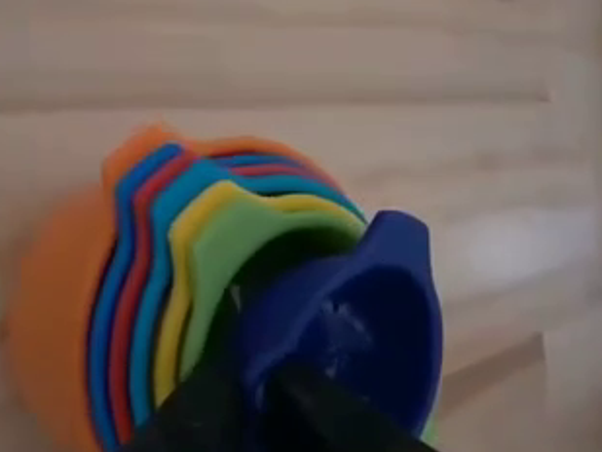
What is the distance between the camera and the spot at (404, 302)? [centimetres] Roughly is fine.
13 cm
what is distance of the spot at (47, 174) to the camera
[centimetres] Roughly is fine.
16 cm
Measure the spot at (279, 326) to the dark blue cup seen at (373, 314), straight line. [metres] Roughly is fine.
0.04 m
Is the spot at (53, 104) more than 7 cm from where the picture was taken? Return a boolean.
true
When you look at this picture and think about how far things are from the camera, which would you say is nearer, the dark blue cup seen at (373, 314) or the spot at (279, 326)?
the spot at (279, 326)
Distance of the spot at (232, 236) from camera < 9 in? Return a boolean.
true
